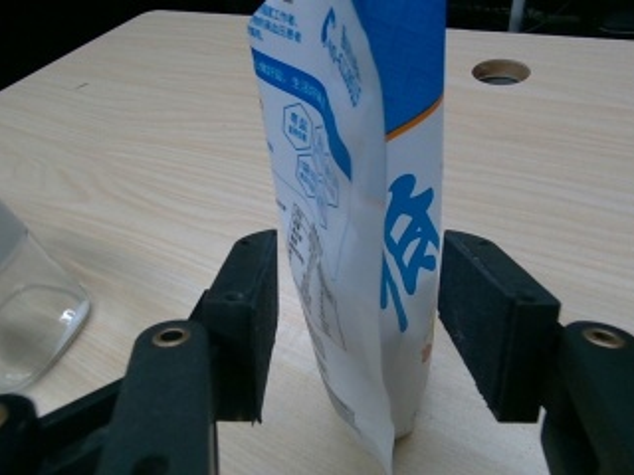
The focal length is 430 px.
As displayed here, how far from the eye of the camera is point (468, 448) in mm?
182

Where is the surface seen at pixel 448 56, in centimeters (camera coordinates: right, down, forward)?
(13.0, -17.9, 42.1)

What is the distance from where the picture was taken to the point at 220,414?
0.08m

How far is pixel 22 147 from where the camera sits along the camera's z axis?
0.42 m

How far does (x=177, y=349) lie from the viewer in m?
0.07

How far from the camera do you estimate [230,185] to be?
331 millimetres

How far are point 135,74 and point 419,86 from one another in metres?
0.51

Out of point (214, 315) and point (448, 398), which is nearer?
point (214, 315)

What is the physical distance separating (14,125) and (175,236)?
296 millimetres

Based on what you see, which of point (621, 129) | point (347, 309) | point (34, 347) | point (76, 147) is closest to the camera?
point (347, 309)

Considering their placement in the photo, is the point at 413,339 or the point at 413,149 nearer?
the point at 413,149

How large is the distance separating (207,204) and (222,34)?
0.33 metres

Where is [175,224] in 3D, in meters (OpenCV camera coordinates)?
(-0.101, -0.009, 0.309)

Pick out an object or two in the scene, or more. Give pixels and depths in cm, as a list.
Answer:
- upright pouch (369, 198): 8.2 cm

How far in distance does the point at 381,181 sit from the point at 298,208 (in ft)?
0.13

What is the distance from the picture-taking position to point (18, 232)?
21.5cm

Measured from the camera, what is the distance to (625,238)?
0.800ft

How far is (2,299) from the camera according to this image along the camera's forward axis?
21.0cm
